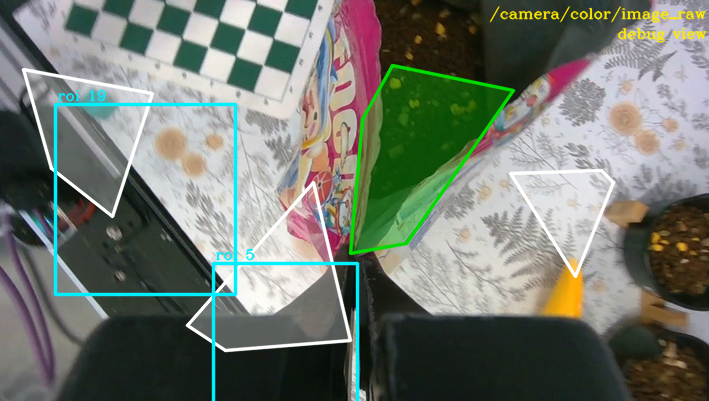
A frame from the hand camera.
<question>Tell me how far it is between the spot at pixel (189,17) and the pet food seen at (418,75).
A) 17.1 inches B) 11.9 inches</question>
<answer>B</answer>
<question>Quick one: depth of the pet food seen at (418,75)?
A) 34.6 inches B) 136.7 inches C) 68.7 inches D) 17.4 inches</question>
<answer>D</answer>
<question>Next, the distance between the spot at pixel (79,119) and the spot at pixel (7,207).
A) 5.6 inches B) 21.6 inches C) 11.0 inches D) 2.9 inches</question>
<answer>A</answer>
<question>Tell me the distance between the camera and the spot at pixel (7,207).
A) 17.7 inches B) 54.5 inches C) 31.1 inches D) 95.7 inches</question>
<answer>A</answer>
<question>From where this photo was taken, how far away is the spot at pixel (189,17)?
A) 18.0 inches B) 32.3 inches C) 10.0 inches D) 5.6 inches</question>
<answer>A</answer>
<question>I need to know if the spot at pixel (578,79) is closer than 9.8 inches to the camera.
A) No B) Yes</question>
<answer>A</answer>
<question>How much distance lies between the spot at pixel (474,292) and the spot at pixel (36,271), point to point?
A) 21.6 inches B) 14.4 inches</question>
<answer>A</answer>
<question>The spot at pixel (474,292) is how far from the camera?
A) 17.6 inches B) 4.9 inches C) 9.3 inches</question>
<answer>A</answer>
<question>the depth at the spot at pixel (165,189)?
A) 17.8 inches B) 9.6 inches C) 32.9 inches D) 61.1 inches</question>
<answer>A</answer>
